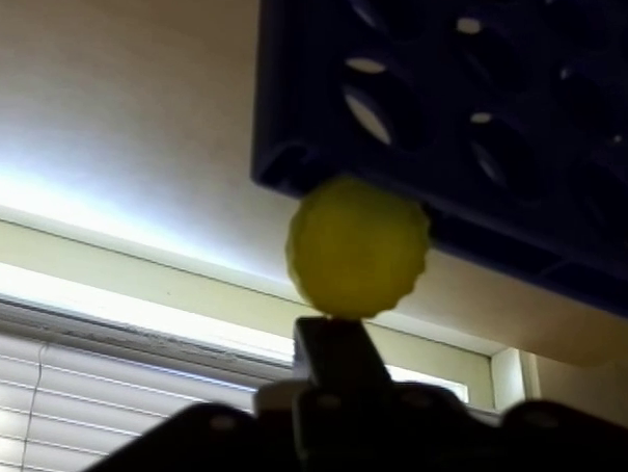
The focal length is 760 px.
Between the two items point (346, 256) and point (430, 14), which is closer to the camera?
point (346, 256)

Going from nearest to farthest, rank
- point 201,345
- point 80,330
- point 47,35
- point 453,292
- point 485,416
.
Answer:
point 47,35 → point 80,330 → point 201,345 → point 453,292 → point 485,416

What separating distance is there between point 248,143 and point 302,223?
381 millimetres

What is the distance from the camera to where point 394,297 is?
0.165 m

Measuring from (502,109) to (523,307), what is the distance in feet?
1.885

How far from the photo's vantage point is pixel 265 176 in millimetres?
157

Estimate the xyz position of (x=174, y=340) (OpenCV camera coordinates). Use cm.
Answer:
(-12.2, 9.2, 65.8)

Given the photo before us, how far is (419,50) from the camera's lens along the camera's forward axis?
187mm

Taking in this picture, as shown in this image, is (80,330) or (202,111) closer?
(202,111)

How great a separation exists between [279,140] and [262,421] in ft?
0.182

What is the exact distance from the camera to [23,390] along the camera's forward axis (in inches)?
22.56

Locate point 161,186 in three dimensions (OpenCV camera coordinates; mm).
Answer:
(-118, -38, 579)

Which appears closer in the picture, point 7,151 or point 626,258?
point 626,258

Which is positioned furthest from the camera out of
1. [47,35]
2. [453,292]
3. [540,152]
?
[453,292]

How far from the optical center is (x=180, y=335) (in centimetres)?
66.8

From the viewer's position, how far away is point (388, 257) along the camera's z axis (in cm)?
16.1

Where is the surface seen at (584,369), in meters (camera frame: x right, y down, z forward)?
(0.284, 0.144, 0.859)

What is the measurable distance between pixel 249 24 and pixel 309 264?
1.015 ft

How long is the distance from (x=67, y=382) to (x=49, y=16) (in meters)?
0.300

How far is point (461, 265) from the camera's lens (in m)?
0.677

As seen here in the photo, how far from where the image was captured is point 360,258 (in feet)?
0.522

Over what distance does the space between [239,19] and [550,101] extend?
26.4cm

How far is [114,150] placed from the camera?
21.27 inches
